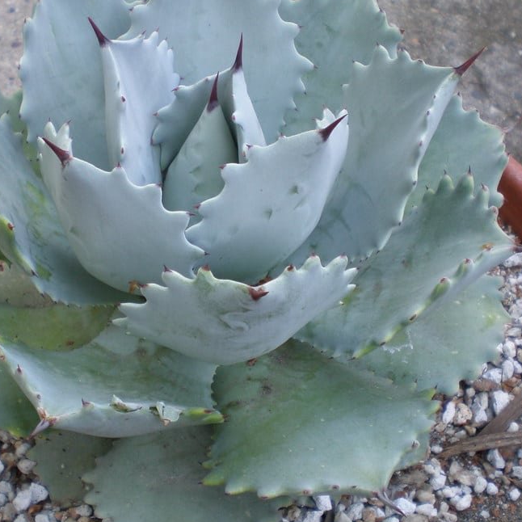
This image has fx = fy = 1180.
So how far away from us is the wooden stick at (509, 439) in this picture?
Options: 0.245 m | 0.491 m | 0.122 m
0.491 m
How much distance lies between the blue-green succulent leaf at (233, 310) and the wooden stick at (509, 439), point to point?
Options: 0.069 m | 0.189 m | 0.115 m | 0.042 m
0.189 m
